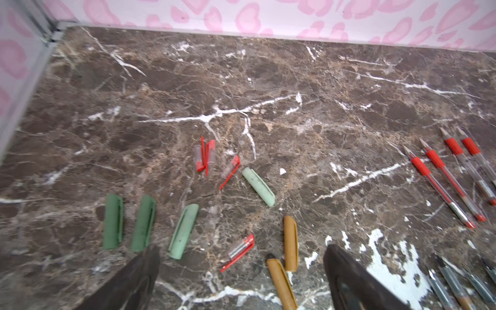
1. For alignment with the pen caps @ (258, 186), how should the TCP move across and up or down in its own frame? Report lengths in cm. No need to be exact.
Move the gripper 2 cm right and 5 cm down.
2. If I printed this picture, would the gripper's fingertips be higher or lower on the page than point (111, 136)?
The gripper's fingertips are lower in the picture.
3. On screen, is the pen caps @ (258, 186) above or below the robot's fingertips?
The pen caps @ (258, 186) appears above the robot's fingertips in the frame.
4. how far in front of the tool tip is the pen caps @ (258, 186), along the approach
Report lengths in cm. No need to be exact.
13 cm along the approach axis.
